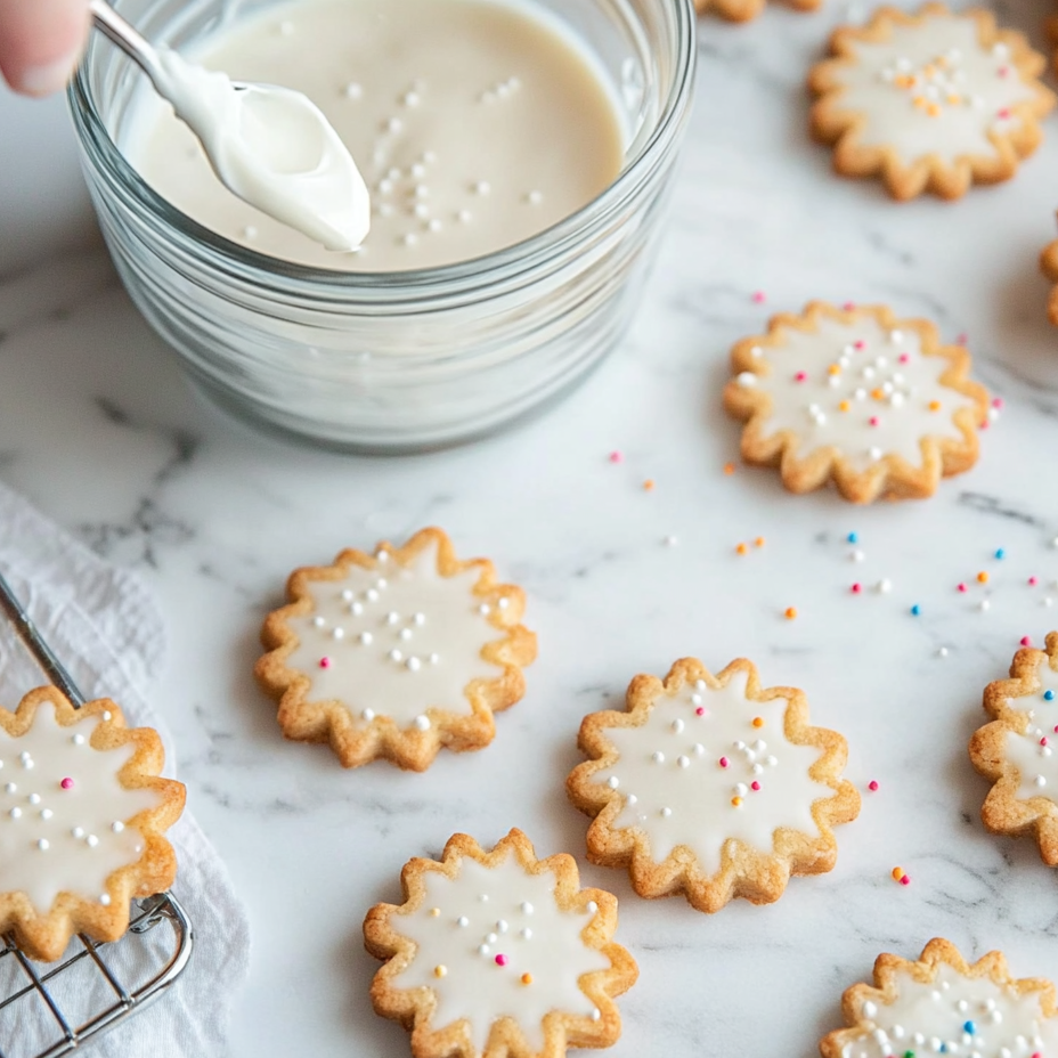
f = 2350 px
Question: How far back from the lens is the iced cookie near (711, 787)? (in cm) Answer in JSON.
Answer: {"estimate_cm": 46.8}

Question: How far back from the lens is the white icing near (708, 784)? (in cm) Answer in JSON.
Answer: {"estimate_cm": 46.8}

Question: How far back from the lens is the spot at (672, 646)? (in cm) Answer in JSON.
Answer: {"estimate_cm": 49.1}

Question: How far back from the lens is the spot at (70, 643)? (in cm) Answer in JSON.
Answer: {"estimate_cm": 48.3}

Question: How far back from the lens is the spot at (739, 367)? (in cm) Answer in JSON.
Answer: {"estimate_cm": 52.0}

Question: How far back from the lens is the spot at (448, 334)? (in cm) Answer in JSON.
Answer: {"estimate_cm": 46.8}

